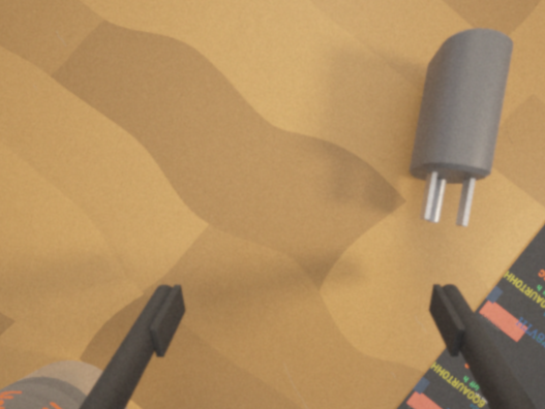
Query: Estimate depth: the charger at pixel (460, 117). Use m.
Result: approx. 0.102 m
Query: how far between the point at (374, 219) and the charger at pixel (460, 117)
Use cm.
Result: approx. 5.2 cm
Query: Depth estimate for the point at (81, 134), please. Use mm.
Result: approx. 159 mm
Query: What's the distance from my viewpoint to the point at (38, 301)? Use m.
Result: approx. 0.159 m
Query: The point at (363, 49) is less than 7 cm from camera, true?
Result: no
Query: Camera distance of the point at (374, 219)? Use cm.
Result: approx. 14.0 cm
